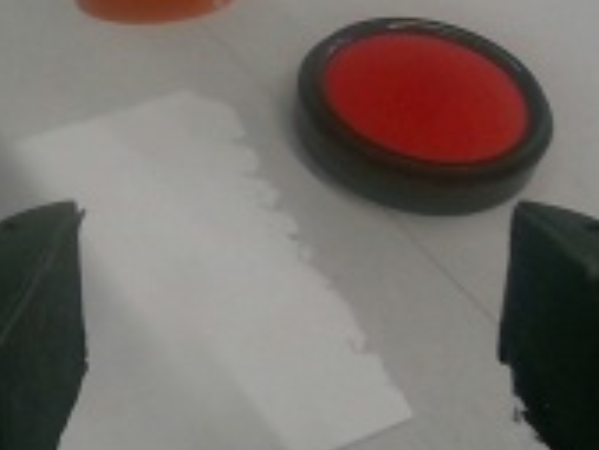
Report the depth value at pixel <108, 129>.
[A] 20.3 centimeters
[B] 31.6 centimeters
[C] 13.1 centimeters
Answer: A
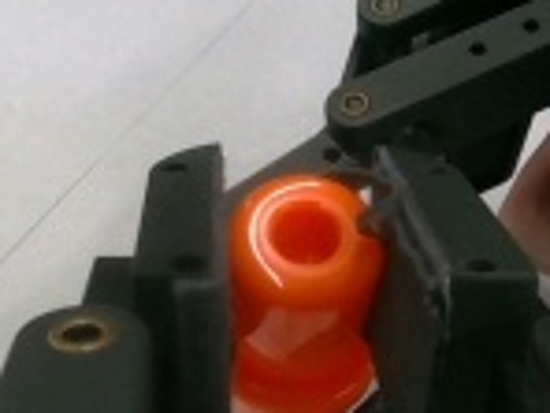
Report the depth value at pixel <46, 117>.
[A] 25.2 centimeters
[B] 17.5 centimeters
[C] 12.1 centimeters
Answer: A
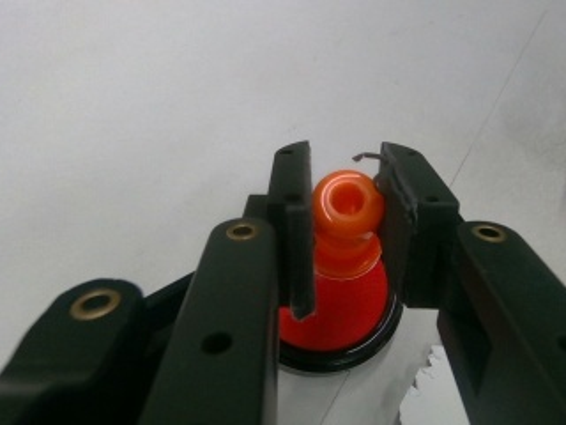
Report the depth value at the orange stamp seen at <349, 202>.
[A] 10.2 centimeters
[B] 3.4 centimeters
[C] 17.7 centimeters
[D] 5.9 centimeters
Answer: A
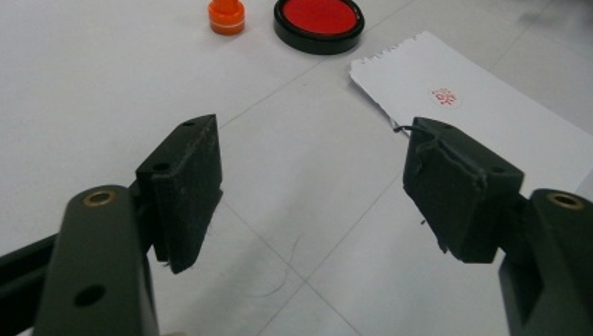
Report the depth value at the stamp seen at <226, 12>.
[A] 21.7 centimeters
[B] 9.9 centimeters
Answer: A
